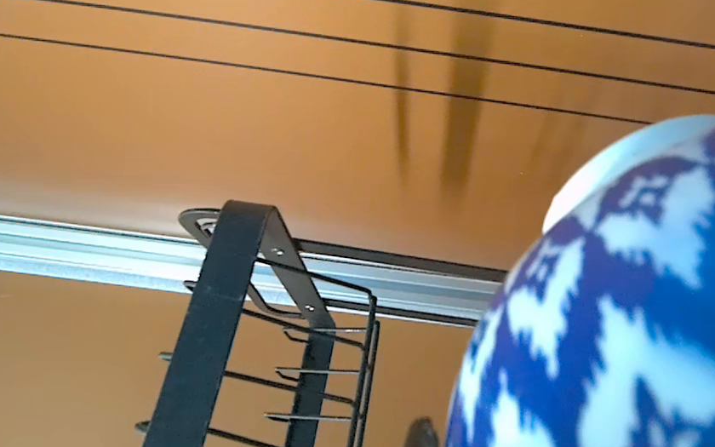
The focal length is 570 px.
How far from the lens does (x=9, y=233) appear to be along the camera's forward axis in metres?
0.698

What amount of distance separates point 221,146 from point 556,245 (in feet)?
1.337

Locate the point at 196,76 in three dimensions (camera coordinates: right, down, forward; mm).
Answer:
(-98, -89, 373)

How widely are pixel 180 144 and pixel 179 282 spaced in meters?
0.249

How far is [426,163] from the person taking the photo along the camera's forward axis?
42.2 centimetres

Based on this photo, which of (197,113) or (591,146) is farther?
(197,113)

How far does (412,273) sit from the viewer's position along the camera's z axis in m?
0.639

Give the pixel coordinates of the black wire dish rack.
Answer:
(192, 422)

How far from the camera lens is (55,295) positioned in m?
0.700

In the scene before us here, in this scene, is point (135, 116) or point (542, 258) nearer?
point (542, 258)

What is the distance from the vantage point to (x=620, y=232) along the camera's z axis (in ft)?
0.204

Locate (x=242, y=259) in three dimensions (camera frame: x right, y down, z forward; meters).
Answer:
(-0.039, 0.010, 0.219)

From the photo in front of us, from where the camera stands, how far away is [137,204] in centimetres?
60.3

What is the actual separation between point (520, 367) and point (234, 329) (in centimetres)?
15.7

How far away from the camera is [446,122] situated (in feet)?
1.199

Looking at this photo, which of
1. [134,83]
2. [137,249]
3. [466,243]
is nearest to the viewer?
[134,83]

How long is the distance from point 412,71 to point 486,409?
0.273 m

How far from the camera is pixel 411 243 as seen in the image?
577 millimetres
